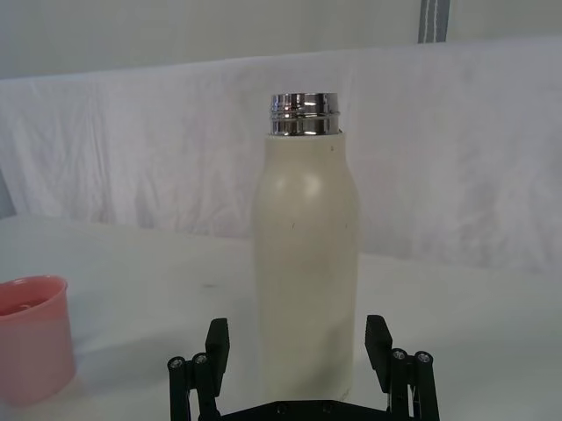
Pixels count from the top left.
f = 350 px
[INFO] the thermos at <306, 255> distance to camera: 196 mm
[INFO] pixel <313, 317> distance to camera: 208 mm
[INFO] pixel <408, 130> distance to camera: 517 mm
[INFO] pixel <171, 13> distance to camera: 863 mm
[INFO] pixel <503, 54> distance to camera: 454 mm
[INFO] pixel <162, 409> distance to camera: 260 mm
